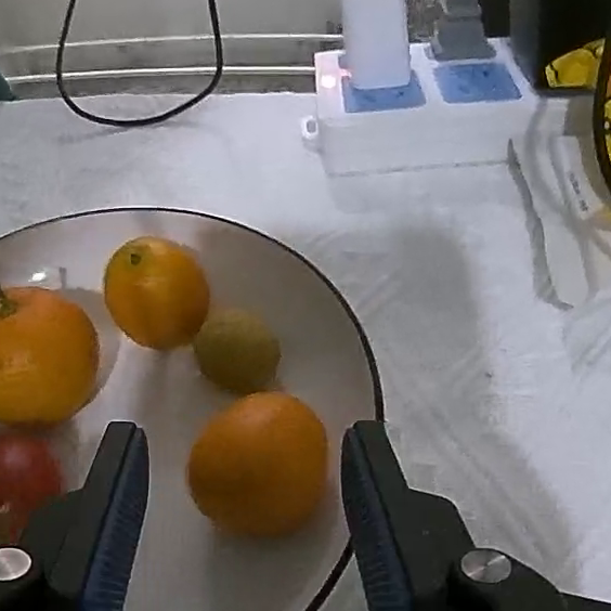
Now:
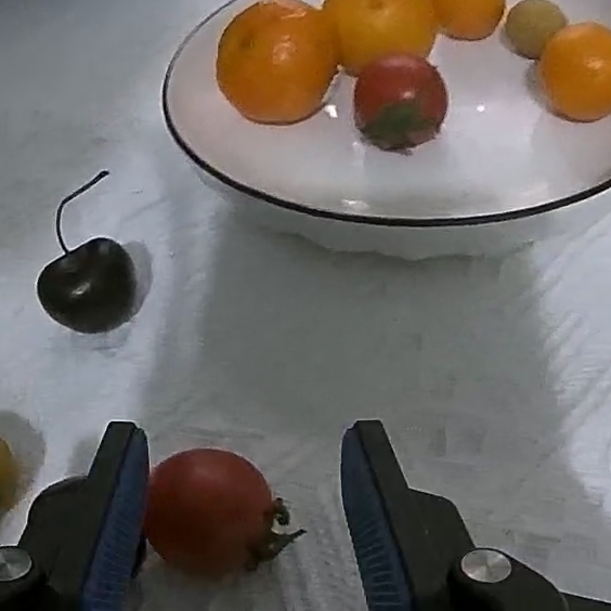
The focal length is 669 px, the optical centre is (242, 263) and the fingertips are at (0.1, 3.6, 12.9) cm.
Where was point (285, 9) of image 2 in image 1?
out of view
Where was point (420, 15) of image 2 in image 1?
[68, 356]
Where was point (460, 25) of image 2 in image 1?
[148, 336]
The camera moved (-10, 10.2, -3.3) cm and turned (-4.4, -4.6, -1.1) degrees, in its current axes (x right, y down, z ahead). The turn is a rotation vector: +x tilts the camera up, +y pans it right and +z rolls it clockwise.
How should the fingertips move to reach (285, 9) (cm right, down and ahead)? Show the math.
In image 1: out of view, so can't triangulate
Depth: about 21.4 cm
Right of the camera: about 1.4 cm
Down from the camera: about -8.6 cm
Offset = (right, down, depth) - fingertips = (1.4, -8.6, 21.4) - (0.1, 3.6, 12.9) = (1.3, -12.2, 8.5) cm
Between the fingers? no
